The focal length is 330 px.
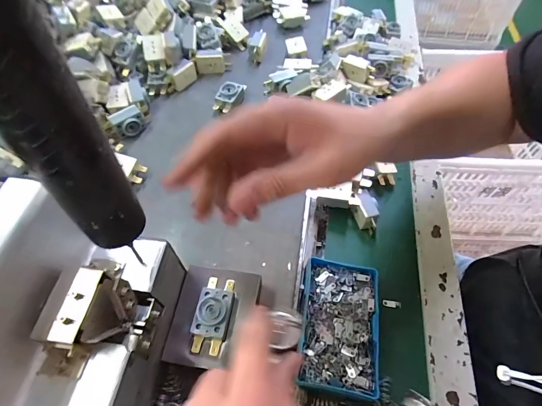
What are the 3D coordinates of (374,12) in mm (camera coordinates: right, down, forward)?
(183, -337, 581)

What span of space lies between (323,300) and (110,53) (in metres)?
0.410

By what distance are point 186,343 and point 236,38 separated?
440mm

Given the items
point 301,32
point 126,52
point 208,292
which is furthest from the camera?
point 301,32

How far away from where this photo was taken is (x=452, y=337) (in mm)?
315

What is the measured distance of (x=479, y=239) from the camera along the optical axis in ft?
2.817

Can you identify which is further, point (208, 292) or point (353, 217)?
point (353, 217)

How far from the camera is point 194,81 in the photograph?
0.478m

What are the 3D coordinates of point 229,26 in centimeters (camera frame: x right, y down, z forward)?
(-6.3, -26.9, 50.0)

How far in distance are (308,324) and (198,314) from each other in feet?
0.342

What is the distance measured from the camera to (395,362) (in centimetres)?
44.9

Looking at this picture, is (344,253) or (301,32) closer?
(344,253)

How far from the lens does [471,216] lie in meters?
0.791

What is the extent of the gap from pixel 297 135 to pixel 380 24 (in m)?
0.492

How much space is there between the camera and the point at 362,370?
28.4 centimetres

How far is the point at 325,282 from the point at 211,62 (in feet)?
1.120

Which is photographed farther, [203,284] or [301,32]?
[301,32]

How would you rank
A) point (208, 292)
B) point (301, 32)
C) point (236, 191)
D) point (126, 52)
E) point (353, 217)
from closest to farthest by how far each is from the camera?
point (236, 191)
point (208, 292)
point (353, 217)
point (126, 52)
point (301, 32)

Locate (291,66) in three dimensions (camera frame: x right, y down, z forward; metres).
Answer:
(0.028, -0.190, 0.456)

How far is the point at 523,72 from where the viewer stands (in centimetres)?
28.3

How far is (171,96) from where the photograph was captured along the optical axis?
0.458 m

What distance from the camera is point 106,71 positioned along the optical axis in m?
0.423

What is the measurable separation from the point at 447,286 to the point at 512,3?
1.489 meters
